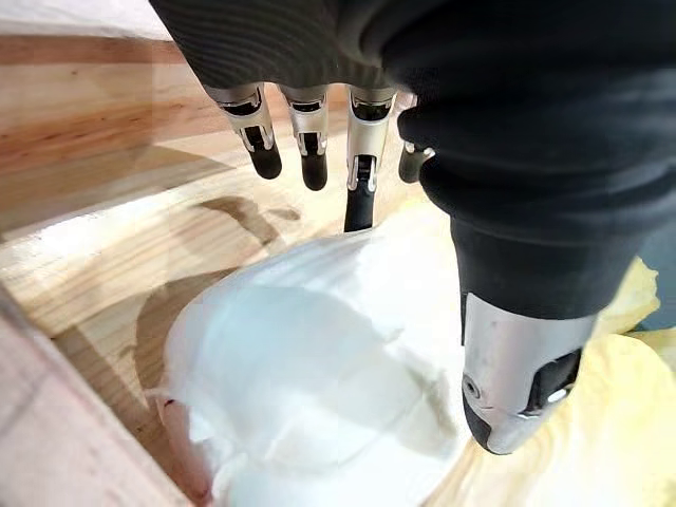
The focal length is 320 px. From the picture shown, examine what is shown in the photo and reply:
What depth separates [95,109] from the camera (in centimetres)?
12.3

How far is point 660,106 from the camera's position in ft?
0.142

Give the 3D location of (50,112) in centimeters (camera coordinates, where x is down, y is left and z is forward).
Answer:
(-5.3, 10.5, 11.2)

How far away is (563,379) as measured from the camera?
3.03 inches

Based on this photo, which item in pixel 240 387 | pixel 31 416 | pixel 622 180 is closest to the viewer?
pixel 622 180

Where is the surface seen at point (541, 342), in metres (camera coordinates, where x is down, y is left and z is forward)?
(0.018, -0.043, 0.071)

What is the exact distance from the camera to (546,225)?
0.054 m

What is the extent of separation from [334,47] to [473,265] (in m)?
0.064

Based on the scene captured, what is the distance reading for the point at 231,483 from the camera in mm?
110

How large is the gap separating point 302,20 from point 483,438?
0.387ft

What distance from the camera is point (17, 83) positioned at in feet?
0.328

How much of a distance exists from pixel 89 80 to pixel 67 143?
0.085 feet

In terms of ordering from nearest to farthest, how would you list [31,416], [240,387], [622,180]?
[622,180] → [31,416] → [240,387]

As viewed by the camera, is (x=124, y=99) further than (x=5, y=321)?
Yes

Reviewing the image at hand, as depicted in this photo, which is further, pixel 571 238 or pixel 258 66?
pixel 258 66

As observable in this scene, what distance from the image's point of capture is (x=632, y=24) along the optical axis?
38mm

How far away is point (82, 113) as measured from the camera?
0.120 meters

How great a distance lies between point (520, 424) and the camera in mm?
84

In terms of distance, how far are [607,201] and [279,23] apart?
7.5 cm

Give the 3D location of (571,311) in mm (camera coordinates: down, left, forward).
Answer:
(10, -46, 65)

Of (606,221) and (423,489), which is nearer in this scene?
(606,221)

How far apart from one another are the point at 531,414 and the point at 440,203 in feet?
0.199

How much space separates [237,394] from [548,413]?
0.339ft
